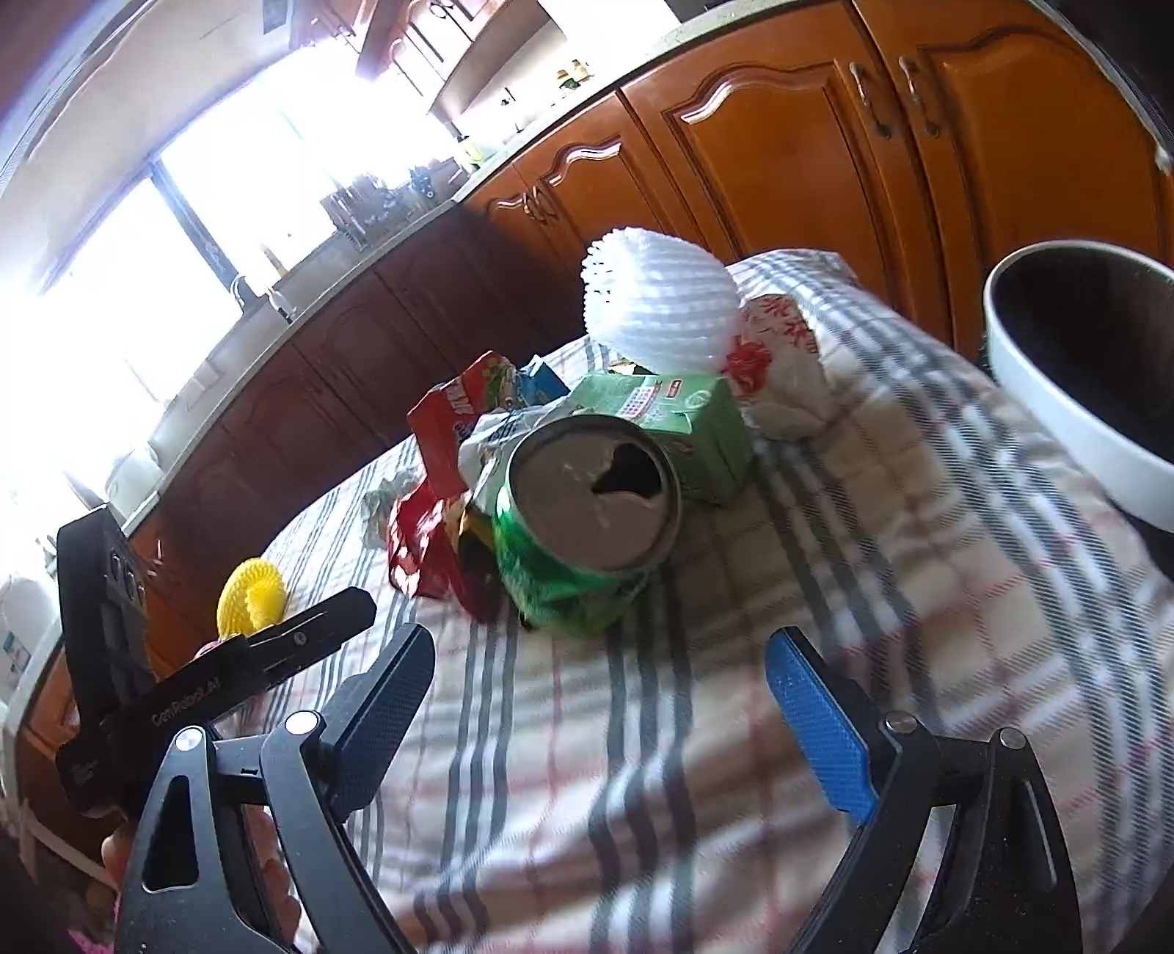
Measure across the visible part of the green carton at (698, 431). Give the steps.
Actual size ≈ 7.1 cm
Endpoints: (627, 375), (748, 471)
Size in pixels = sqrt((748 - 627)^2 + (471 - 375)^2) = 154 px
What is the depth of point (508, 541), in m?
0.129
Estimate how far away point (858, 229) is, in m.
0.502
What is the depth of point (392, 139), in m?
1.474
